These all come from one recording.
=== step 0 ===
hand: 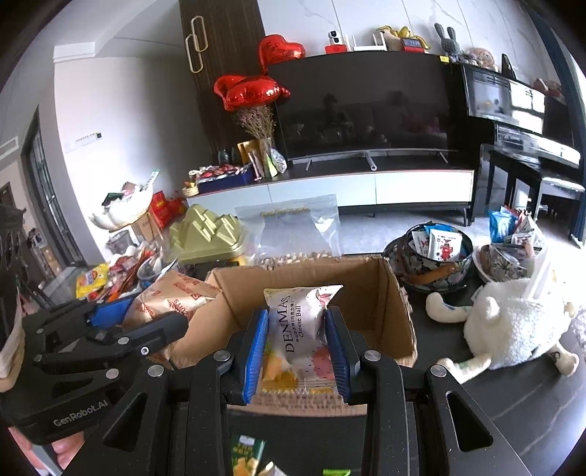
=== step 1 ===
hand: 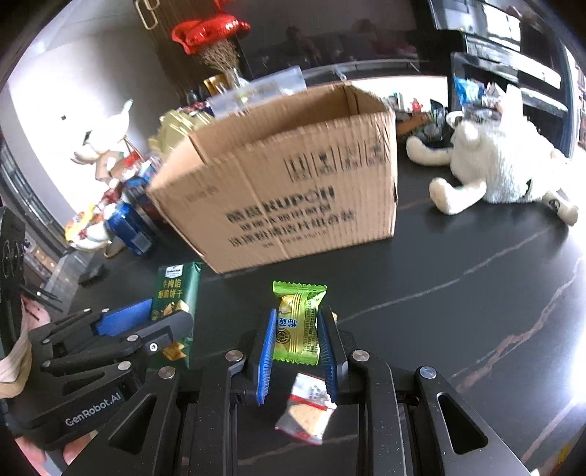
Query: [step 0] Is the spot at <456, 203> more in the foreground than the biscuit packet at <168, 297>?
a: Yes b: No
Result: b
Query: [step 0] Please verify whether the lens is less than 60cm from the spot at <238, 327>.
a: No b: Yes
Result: b
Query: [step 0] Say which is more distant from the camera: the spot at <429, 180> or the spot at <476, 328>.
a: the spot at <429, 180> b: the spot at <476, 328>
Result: a
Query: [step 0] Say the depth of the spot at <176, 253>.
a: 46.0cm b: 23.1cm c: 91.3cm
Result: a
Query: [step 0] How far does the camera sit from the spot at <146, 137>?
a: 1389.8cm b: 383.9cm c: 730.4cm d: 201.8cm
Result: d
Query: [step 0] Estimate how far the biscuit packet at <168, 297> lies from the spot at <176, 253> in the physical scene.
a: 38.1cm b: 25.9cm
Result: a
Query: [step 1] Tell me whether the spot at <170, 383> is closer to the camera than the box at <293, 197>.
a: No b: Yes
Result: b
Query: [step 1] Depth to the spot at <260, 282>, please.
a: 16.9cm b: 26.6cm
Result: b
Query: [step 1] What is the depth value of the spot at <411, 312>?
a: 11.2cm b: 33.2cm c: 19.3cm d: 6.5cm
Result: c
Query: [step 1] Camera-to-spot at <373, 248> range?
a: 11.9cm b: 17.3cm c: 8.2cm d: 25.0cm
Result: d
